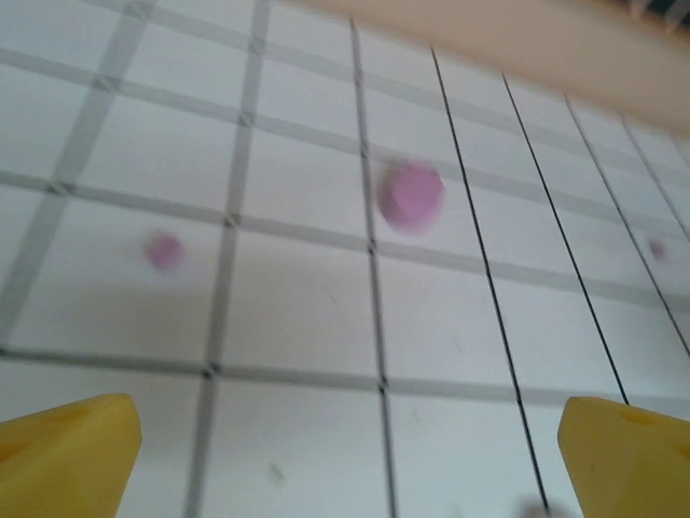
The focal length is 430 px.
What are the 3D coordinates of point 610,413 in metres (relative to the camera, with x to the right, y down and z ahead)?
(0.049, 0.028, 0.078)

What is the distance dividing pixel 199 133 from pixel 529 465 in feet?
1.028

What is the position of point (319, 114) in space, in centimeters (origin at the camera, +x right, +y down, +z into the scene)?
(-2.0, -12.6, 36.6)

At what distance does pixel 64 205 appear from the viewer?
24.4 cm

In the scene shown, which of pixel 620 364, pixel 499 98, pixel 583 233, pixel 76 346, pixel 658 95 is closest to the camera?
pixel 76 346

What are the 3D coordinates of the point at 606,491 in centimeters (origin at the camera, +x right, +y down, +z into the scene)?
(4.6, 4.0, 7.3)

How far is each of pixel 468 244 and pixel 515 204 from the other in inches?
3.46

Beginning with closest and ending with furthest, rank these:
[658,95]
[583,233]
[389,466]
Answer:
[389,466], [583,233], [658,95]

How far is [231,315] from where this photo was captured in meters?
0.245

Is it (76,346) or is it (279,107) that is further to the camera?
(279,107)

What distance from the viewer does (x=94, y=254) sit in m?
0.235

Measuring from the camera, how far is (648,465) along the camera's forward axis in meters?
0.066

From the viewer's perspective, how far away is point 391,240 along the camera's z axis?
0.319 metres

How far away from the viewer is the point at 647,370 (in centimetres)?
34.2

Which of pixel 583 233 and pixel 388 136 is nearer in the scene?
pixel 388 136

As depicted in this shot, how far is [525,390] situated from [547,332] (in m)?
0.058

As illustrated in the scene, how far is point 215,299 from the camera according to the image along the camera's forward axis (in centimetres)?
24.6

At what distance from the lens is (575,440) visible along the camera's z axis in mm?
84

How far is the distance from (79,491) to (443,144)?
1.290 feet

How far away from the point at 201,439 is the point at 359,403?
8.7cm

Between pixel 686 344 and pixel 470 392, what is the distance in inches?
9.73

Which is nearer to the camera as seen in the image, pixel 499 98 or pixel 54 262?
pixel 54 262

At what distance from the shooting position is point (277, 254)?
0.277 metres
